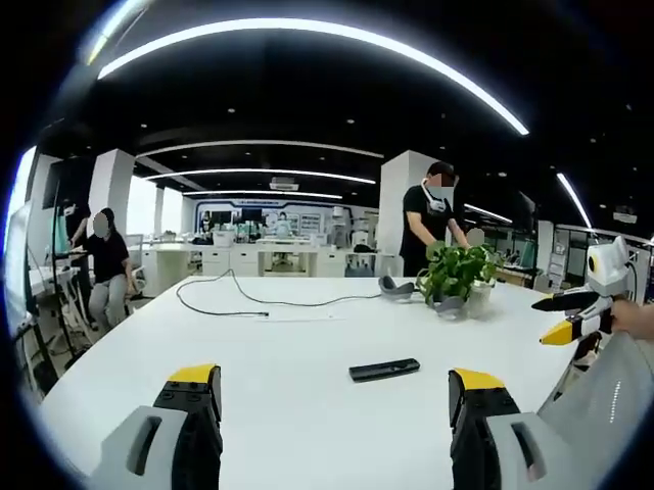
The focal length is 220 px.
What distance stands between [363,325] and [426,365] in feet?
0.834

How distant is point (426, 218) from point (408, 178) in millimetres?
1939

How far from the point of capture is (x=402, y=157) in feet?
10.698

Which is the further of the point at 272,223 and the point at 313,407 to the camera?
the point at 272,223

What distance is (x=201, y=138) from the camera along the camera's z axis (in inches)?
102.87

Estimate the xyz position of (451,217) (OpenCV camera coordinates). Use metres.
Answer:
(0.917, -0.386, 1.571)

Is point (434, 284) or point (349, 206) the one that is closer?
point (434, 284)

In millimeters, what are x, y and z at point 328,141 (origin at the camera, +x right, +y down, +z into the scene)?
(-180, -2091, 3219)

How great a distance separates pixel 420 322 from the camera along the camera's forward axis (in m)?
0.665

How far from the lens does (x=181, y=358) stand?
33.8 centimetres

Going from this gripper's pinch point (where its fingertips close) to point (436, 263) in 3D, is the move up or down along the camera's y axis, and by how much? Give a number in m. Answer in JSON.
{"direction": "up", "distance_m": 0.055}

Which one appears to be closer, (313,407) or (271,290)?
(313,407)

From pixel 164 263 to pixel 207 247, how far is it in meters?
0.770

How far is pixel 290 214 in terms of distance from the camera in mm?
5484

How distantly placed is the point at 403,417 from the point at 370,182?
540.9cm

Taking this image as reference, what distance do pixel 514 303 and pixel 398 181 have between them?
3055 mm

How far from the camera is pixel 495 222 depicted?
4.666 metres

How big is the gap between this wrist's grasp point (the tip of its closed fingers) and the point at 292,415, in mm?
237

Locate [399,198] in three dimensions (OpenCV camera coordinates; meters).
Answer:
(0.995, -1.107, 3.380)

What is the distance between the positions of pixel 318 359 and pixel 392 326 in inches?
11.37

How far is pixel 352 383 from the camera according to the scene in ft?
1.182

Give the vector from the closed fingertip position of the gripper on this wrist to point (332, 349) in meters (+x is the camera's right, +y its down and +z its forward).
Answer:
(-0.013, 0.148, 0.356)

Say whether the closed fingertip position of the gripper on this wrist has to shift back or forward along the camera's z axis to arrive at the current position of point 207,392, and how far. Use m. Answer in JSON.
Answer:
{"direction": "back", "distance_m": 0.051}

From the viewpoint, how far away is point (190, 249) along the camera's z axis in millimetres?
2451

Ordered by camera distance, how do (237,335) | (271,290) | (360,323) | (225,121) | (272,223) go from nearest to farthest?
(237,335)
(360,323)
(271,290)
(225,121)
(272,223)

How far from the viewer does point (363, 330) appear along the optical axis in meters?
0.596

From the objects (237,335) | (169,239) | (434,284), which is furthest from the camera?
(169,239)
